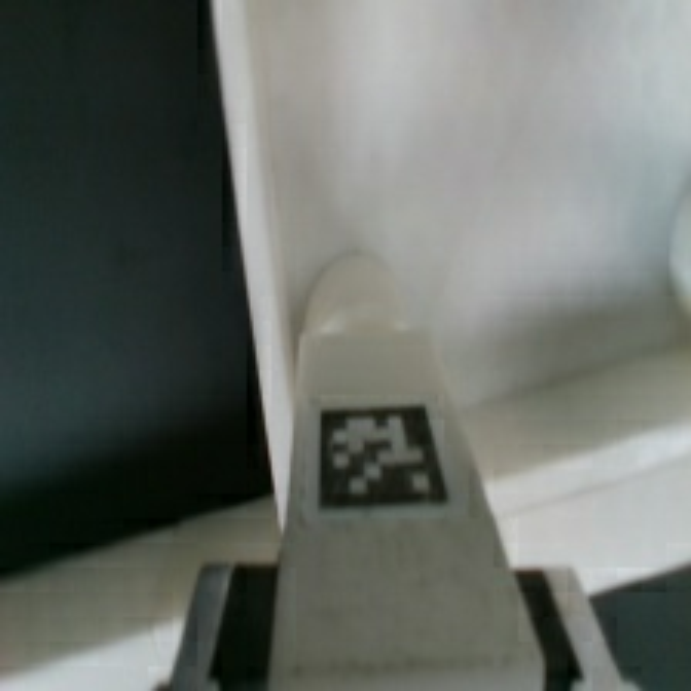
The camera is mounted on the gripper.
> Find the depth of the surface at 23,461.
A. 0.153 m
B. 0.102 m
A
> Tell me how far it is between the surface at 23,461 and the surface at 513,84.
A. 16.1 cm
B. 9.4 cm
A
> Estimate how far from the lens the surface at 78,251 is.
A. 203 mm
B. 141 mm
B
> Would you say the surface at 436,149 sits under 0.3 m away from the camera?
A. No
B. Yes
B
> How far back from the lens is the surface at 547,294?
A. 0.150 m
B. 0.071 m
A
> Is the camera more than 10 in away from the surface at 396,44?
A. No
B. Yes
A
